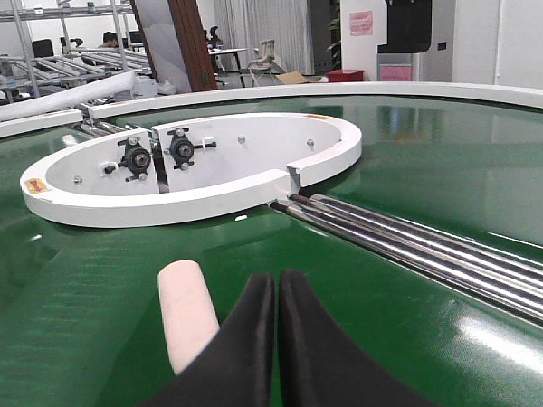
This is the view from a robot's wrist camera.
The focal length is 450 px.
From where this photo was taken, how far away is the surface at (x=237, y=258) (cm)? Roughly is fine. The surface at (x=237, y=258) has a depth from the camera of 52cm.
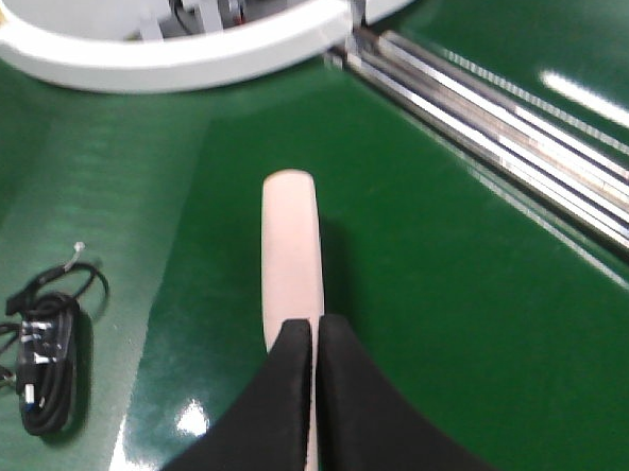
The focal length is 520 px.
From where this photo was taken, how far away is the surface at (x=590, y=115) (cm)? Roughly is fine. The surface at (x=590, y=115) has a depth from the camera of 48cm.
